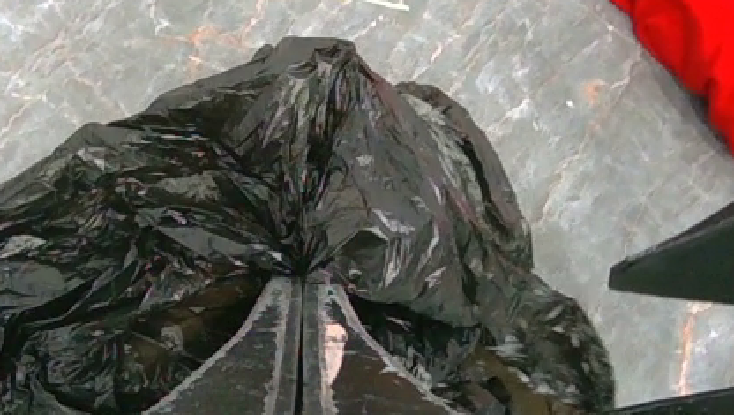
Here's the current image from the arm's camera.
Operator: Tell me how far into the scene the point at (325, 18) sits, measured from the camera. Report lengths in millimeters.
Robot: 455 millimeters, roughly.
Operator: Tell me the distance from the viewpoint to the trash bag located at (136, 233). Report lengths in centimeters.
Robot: The depth is 15.6 centimeters.
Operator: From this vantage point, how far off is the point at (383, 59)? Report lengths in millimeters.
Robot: It's about 461 millimeters away.
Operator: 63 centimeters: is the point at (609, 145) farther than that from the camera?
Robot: No
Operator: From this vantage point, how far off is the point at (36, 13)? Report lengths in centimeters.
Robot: Looks like 39.6 centimeters.
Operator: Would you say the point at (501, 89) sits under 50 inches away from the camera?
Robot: Yes
